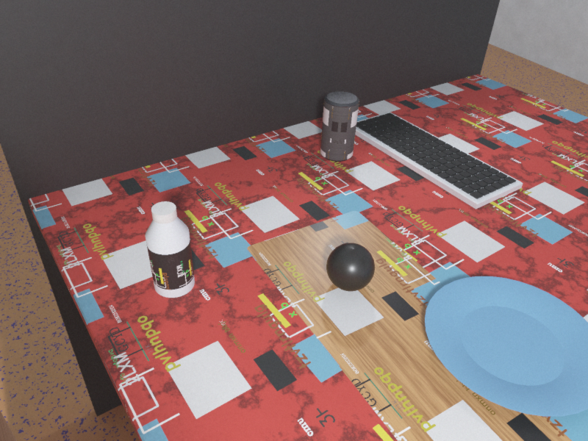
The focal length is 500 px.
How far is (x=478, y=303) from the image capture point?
678 mm

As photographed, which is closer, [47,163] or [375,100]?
[47,163]

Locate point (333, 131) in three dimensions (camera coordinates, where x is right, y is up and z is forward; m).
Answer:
(0.075, 0.168, 0.947)

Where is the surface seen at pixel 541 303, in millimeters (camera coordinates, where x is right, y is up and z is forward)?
(335, -113, 675)

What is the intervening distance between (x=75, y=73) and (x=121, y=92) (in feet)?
0.27

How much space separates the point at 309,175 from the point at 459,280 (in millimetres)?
358

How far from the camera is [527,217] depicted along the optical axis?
85.8 centimetres

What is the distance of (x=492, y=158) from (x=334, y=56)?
0.40m

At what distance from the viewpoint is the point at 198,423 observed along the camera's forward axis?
20.86 inches

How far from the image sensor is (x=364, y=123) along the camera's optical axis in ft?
3.59

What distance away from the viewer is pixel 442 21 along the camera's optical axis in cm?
121.8

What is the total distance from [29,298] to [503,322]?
1406 mm

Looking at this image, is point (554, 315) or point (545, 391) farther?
point (554, 315)

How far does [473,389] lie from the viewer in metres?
0.56

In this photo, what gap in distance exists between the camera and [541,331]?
64.6 cm

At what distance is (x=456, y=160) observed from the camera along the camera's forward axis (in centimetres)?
97.4

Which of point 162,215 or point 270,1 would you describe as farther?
point 270,1
